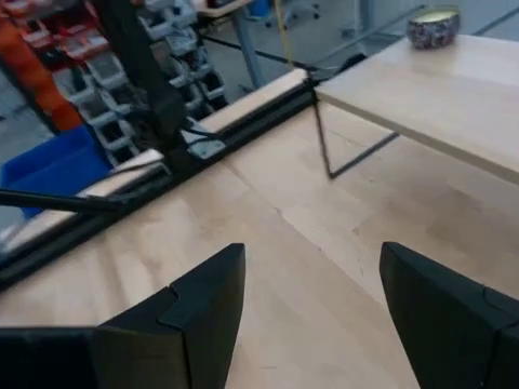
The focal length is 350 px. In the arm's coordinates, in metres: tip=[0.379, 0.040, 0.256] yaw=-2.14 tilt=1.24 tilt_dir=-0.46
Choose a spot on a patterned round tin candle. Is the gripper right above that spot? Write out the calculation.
Patterned round tin candle: at (434, 26)
Spot straight below the gripper: below the picture
Gap right in the picture ≈ 0.158 m
Gap up in the picture ≈ 0.377 m
Picture right, in the arm's axes = (cos(yaw), sin(yaw)) = (cos(-2.14), sin(-2.14)) = (-0.539, -0.842)
Picture up, in the arm's axes = (-sin(yaw), cos(yaw)) = (0.842, -0.539)
Move = gap right × picture right + gap up × picture up = 0.158 × (-0.539, -0.842) + 0.377 × (0.842, -0.539) = (0.232, -0.336) m
Target = tip + move = (0.379, 0.040) + (0.232, -0.336) = (0.611, -0.296) m
Distance to move = √(0.232² + (-0.336)²) = 0.408 m
Lined up (within 0.02 m)? 0.408 ≥ 0.02, so no
